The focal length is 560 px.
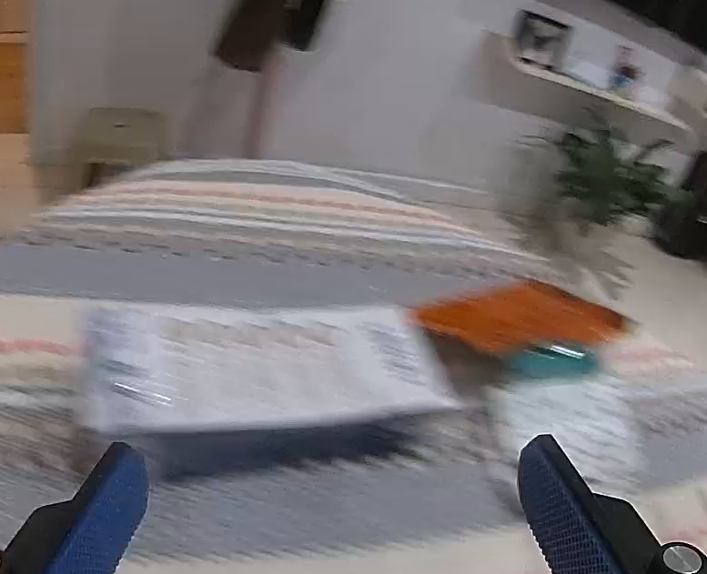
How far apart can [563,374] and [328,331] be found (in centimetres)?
12.3

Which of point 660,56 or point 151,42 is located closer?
point 151,42

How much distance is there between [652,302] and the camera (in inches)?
74.75

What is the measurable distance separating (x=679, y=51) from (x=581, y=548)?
2.282 meters

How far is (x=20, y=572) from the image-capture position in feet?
0.213

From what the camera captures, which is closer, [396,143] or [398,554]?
[398,554]

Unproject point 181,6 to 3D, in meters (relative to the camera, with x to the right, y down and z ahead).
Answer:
(-0.475, -0.788, 1.379)

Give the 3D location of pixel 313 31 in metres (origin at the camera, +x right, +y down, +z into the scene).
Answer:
(-0.094, -0.627, 1.274)

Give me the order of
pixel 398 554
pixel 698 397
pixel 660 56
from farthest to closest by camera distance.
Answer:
pixel 660 56 > pixel 698 397 > pixel 398 554

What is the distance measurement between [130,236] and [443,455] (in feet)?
0.635

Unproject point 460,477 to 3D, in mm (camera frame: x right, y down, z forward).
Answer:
(47, 82, 229)

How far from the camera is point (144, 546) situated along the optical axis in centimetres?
16.6

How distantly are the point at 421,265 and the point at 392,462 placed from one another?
143 mm

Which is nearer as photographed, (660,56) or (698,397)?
(698,397)

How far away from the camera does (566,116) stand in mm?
1870

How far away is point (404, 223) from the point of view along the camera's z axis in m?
0.366

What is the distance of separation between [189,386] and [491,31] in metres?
1.740

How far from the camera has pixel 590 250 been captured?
1.928m

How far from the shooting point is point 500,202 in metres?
2.054

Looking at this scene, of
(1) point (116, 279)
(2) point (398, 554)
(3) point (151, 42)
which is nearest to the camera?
(2) point (398, 554)

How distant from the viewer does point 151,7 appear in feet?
4.456

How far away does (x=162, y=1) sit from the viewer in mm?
1354

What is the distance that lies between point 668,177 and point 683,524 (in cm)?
233.2
